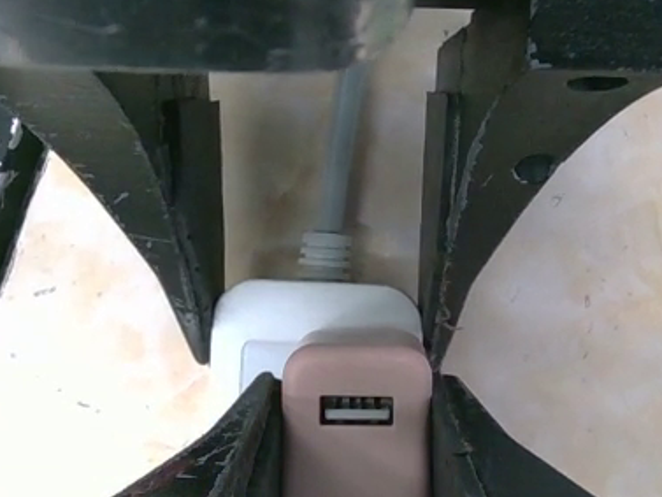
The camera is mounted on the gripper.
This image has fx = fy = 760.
Estimate how far from the lens the spot at 39,178 is. Answer in metres. No need to be exact.
=> 0.21 m
Say the depth of the spot at 592,115. Answer in metres. No need to be exact.
=> 0.11 m
What's the 3D distance the spot at 197,332 to the spot at 43,308, in metres? No need to be exact.
=> 0.06 m
